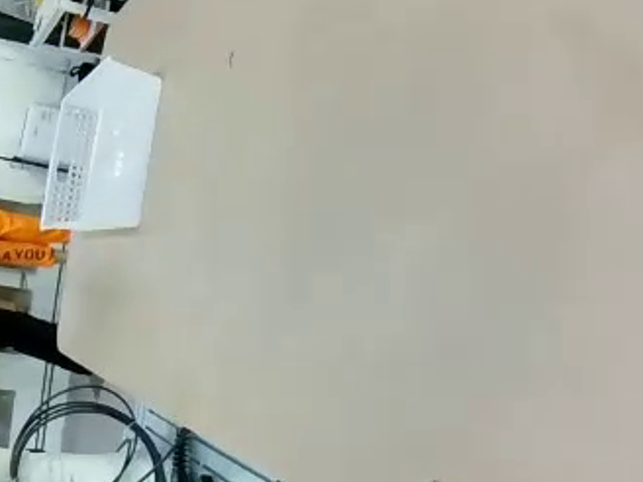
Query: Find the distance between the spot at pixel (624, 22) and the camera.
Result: Maybe 30.4 cm.
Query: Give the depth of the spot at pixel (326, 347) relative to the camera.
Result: That's 46.5 cm.
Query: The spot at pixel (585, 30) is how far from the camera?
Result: I'd say 32.4 cm.
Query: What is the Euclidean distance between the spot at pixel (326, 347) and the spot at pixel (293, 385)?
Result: About 4.6 cm apart.
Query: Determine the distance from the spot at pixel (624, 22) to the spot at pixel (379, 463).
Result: I'd say 27.2 cm.
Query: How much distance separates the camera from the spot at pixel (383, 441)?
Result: It's about 39.9 cm away.
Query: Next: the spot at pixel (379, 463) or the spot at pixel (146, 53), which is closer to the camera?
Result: Closer: the spot at pixel (379, 463)
